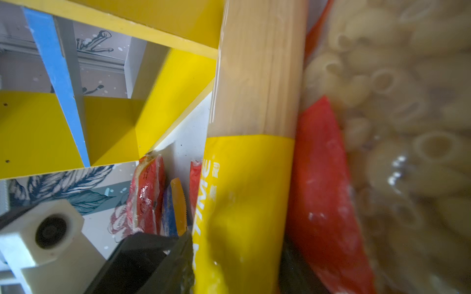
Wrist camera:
**Do we move right or left to line up with the red spaghetti pack at x=148, y=184? Answer in JSON.**
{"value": "left"}

**I'd like the distance from the camera to the red spaghetti pack at x=148, y=184. Use cm. Answer in JSON.**
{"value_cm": 31.0}

